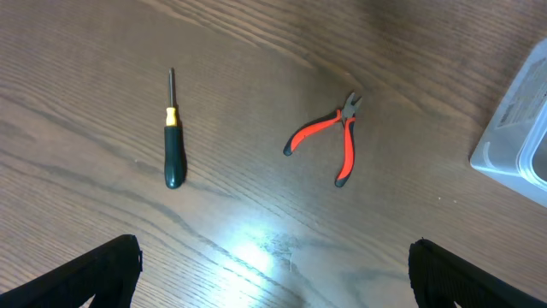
If the robot turned its wrist camera as little as possible so that the container at 509,154 ended up dead centre, would it turn left or right?
right

If you cut the photo in half but wanted to keep the part of the container at 509,154, which half would you throw away, left or right?
left

